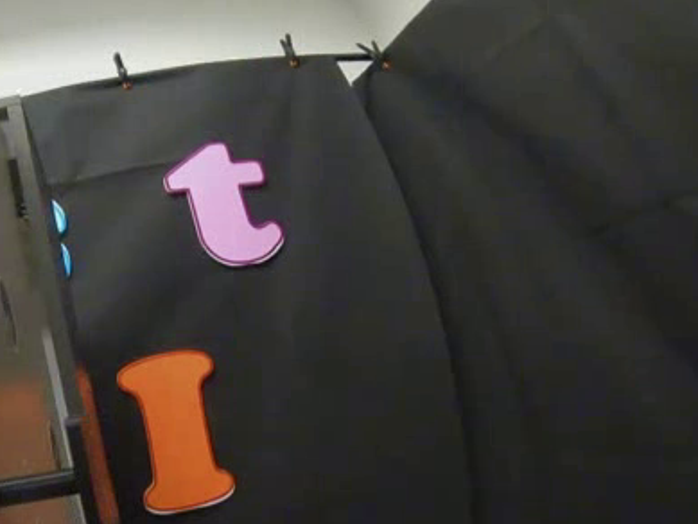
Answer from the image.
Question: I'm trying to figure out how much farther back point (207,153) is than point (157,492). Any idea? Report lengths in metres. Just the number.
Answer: 0.278

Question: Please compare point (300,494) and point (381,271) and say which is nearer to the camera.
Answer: point (300,494)

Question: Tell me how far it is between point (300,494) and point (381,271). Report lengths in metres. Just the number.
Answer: 0.486

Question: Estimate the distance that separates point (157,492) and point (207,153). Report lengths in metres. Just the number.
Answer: 0.740

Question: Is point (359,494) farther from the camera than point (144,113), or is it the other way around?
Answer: point (144,113)

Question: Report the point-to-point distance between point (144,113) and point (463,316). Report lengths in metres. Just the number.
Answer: 0.764

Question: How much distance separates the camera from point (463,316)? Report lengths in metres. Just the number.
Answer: 1.127

